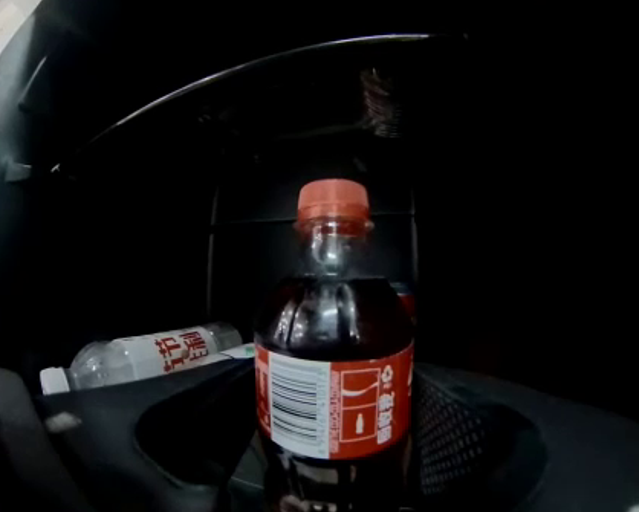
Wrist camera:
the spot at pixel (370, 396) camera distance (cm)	6.3
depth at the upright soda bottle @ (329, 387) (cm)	6.2
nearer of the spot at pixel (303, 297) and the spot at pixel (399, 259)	spot at pixel (303, 297)
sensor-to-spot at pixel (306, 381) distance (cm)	6.3
